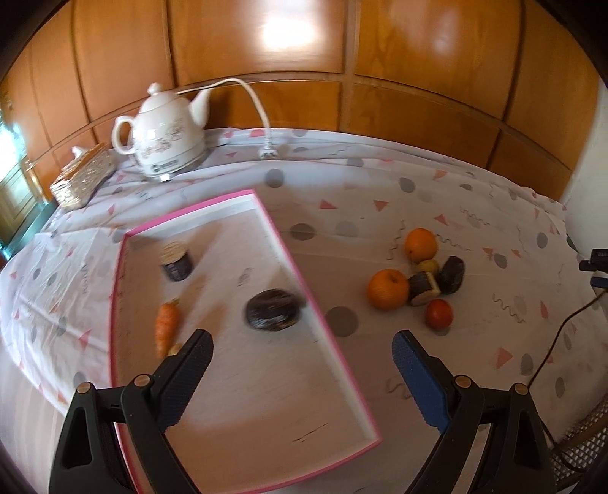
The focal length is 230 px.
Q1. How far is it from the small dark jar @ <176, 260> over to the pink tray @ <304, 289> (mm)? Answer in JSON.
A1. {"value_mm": 133}

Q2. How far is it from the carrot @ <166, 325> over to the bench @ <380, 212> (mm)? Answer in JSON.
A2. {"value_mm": 300}

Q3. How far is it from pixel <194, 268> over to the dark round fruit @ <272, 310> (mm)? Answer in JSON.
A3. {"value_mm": 121}

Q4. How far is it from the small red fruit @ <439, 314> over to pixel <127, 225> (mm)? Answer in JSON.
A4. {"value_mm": 439}

